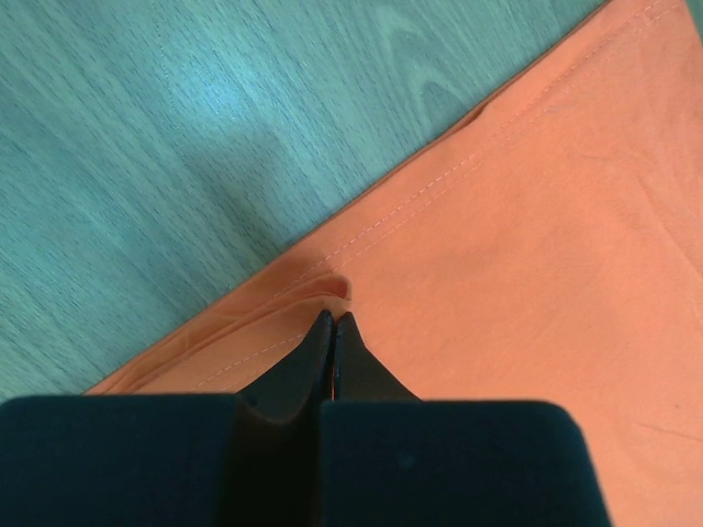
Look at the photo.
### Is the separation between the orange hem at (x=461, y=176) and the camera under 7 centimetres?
Nope

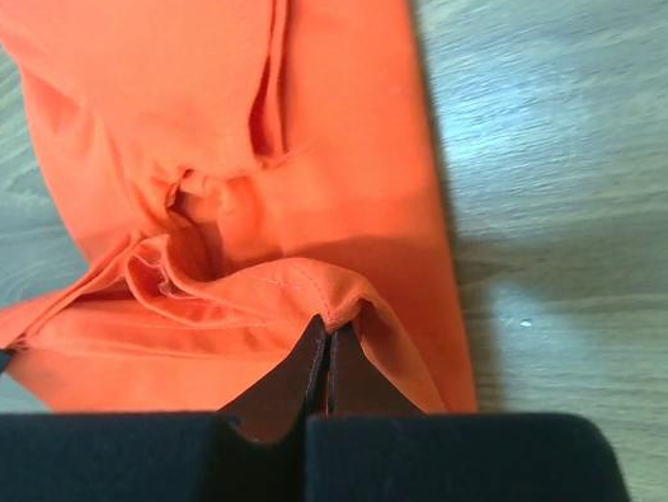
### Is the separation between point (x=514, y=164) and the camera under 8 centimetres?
Nope

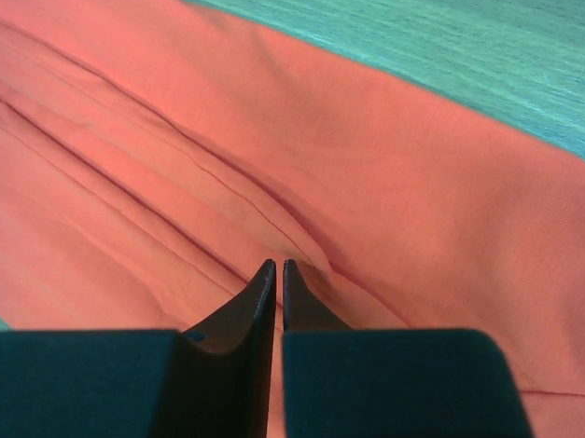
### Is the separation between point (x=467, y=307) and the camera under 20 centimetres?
Yep

